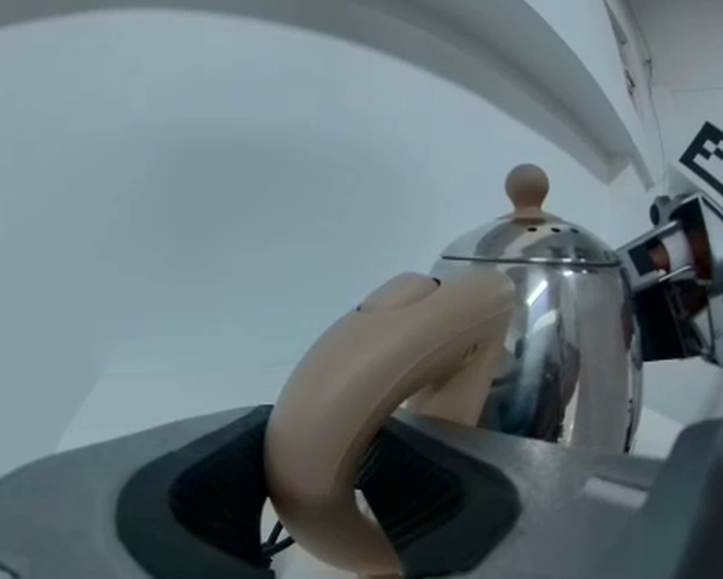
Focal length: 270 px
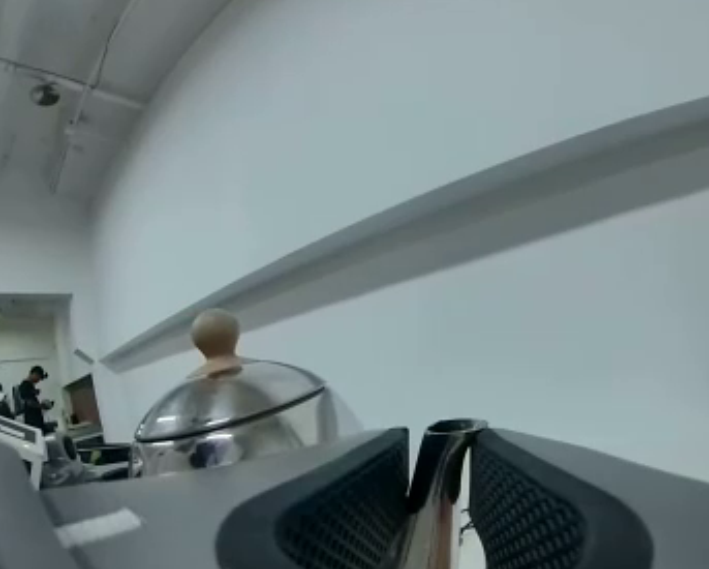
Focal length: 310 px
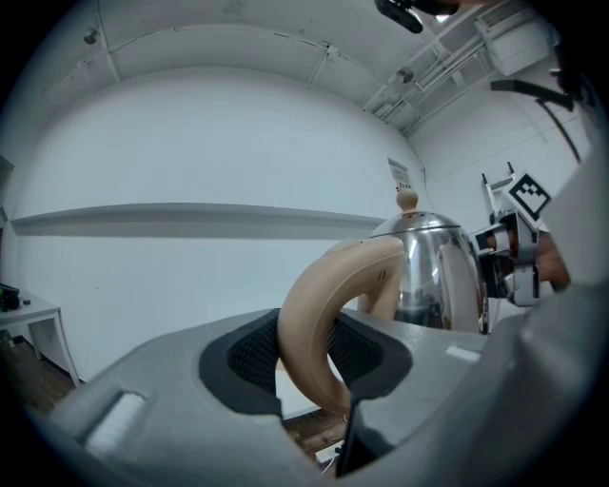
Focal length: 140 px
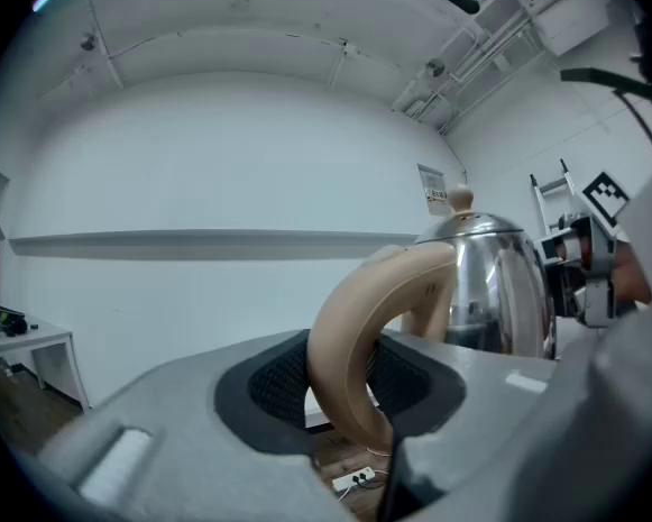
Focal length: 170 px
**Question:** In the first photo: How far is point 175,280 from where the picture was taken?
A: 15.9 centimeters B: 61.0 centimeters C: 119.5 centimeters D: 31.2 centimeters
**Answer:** D

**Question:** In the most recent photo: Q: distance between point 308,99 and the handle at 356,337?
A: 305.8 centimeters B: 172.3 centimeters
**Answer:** B

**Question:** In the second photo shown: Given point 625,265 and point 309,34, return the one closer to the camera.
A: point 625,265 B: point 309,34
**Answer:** A

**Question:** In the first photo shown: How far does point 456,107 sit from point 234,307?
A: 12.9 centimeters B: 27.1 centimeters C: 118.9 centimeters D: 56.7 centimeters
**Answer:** D

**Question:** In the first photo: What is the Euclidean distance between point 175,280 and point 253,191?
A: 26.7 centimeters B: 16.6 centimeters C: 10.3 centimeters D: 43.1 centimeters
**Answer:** B

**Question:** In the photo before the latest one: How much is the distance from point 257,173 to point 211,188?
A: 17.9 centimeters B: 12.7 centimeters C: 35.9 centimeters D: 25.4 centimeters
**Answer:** D

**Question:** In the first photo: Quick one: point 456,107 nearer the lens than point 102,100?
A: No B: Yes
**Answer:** A

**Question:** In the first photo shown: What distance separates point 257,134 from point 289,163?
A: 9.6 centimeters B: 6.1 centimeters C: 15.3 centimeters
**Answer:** B

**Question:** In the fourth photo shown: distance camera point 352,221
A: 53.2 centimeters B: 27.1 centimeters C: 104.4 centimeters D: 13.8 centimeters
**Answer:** C

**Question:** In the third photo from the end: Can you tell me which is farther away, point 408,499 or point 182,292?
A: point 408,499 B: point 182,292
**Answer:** B

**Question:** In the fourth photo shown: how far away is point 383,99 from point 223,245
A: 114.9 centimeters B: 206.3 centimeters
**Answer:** B

